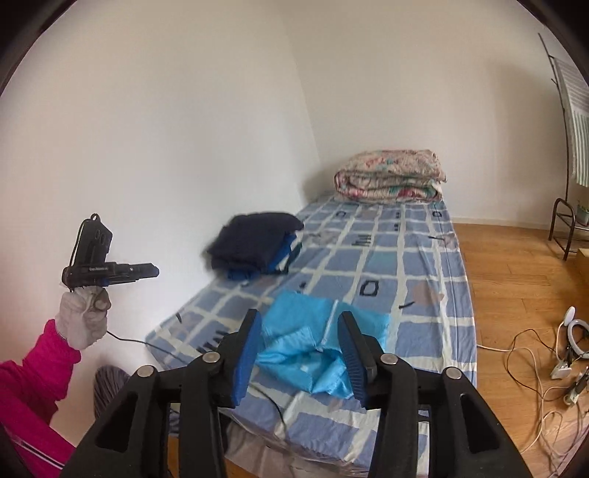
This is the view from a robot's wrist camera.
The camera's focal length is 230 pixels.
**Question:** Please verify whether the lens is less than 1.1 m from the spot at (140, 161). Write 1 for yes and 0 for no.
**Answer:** 1

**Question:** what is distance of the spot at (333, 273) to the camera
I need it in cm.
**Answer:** The depth is 82.2 cm.

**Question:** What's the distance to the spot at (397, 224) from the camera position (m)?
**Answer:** Somewhere near 1.050 m.

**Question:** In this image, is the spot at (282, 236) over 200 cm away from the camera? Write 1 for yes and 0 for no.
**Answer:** 0

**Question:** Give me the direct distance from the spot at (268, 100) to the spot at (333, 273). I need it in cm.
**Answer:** Just about 117.0 cm.

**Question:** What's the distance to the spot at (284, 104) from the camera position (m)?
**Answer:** Roughly 1.354 m from the viewpoint.

